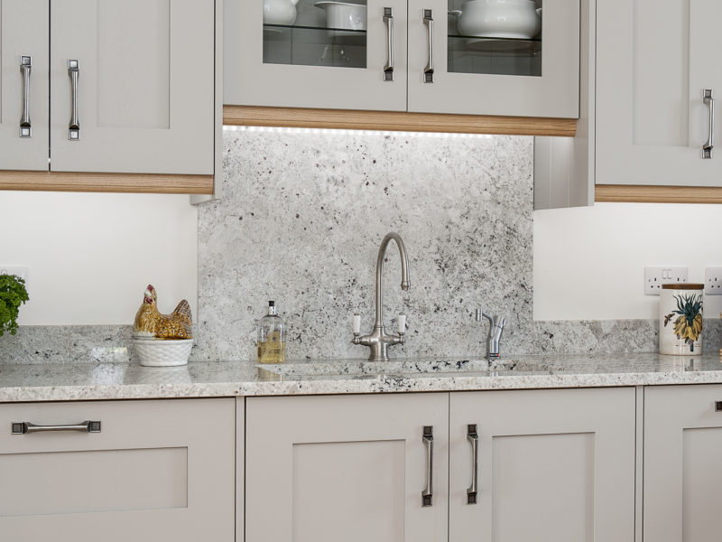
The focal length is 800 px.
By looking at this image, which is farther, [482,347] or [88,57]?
[482,347]

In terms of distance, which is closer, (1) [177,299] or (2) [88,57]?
(2) [88,57]

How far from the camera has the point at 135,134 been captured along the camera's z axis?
1983 mm

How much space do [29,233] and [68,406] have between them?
0.68m

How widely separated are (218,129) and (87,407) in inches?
29.3

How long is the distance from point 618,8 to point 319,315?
3.99 ft

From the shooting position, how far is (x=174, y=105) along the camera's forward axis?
2.00 metres

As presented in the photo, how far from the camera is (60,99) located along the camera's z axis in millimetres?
1960

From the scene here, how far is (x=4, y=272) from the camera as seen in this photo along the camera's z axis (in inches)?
89.1

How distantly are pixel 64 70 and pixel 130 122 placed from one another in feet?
0.64

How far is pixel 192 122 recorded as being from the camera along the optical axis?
2.01 metres

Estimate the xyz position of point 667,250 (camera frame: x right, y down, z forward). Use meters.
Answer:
(1.01, -0.07, 2.65)

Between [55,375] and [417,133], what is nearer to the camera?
[55,375]

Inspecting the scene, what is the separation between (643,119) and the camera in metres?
2.25

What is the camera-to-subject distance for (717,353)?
2584 mm

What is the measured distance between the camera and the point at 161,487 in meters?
1.86

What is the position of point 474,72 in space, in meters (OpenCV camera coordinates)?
(0.31, -0.54, 2.19)

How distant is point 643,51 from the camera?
88.6 inches

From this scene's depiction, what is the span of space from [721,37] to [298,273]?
4.56 ft

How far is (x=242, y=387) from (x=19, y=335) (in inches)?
31.1

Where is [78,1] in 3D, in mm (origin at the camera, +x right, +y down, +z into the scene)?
(-687, -656, 1959)
